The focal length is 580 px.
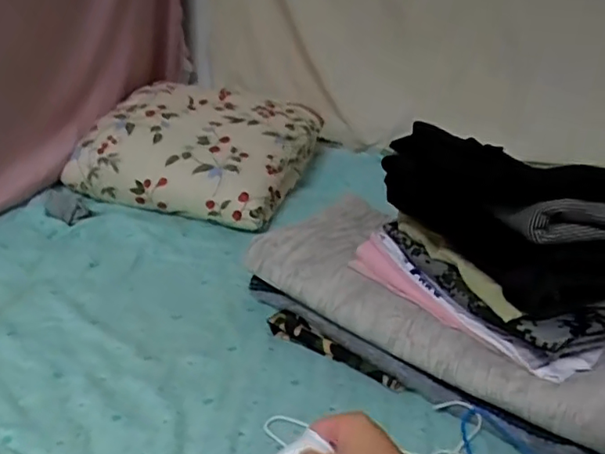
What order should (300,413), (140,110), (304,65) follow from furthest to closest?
1. (304,65)
2. (140,110)
3. (300,413)

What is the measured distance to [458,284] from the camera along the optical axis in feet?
2.432

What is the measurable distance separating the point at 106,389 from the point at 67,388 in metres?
0.048

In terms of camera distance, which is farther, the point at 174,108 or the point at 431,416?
the point at 174,108

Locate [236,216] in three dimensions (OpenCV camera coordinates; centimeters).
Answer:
(-13.8, -2.2, 120.5)

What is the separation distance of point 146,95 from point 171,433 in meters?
0.978

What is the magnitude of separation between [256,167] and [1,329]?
2.024ft

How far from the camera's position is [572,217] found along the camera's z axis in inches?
23.81

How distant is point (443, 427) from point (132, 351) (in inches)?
17.06

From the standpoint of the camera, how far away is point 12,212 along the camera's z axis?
3.878 ft

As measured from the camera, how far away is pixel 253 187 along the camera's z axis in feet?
4.031

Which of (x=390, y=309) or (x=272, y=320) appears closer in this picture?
(x=390, y=309)

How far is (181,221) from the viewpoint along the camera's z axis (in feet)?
4.095

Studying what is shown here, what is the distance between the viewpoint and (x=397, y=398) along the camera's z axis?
2.511 feet

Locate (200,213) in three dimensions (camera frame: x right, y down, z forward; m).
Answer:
(-0.219, -0.030, 1.241)

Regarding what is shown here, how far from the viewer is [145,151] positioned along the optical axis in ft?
4.176

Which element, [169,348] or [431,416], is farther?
[169,348]

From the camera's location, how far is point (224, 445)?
0.673 m

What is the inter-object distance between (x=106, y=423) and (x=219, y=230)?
0.598m

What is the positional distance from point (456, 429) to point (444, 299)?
0.536 ft

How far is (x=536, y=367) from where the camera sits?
2.267ft

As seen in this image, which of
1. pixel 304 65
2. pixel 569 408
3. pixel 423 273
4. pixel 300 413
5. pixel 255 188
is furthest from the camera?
pixel 304 65

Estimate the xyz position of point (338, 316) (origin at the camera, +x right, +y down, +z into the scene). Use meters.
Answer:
(0.052, 0.128, 0.826)
